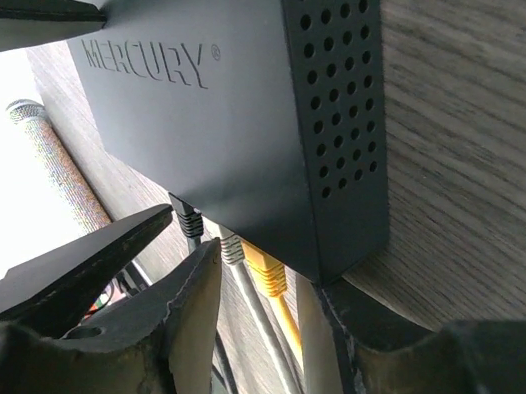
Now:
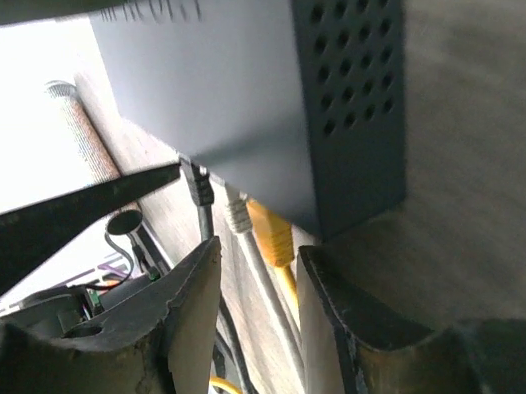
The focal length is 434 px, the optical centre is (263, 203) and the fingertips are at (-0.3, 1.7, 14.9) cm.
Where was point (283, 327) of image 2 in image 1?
[277, 356]
